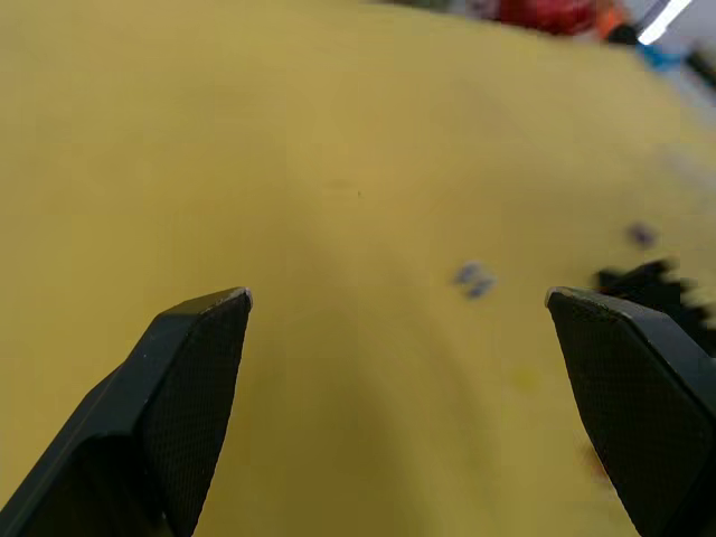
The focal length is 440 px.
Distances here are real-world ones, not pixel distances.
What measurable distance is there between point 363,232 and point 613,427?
0.529ft

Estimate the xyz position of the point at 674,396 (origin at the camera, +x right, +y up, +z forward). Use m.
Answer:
(0.046, -0.019, 0.062)

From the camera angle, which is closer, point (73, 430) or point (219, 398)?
point (73, 430)

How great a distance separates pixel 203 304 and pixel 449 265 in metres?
0.166

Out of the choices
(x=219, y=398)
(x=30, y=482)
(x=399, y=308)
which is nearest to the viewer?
(x=30, y=482)

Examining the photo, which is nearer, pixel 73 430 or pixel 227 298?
pixel 73 430

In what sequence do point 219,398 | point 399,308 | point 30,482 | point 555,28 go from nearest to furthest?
point 30,482 < point 219,398 < point 399,308 < point 555,28

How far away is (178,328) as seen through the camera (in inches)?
2.78

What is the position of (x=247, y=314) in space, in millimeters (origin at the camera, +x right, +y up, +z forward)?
(-25, -12, 102)

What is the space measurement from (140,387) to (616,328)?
7.7 centimetres

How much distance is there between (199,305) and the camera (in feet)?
0.270

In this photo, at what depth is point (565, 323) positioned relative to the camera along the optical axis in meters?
0.094

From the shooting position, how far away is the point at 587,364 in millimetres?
85

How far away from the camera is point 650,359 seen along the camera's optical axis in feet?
0.219

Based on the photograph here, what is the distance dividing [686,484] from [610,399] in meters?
0.018

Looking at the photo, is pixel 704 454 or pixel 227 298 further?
pixel 227 298

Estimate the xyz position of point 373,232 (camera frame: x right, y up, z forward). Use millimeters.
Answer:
(9, 16, 228)

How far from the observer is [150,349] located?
0.218ft

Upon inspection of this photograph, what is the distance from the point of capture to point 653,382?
66mm

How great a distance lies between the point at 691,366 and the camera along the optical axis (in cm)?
6.3

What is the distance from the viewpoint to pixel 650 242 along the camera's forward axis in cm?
31.0

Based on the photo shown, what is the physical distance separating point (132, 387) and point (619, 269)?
0.296m

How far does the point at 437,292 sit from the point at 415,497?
10.2 centimetres
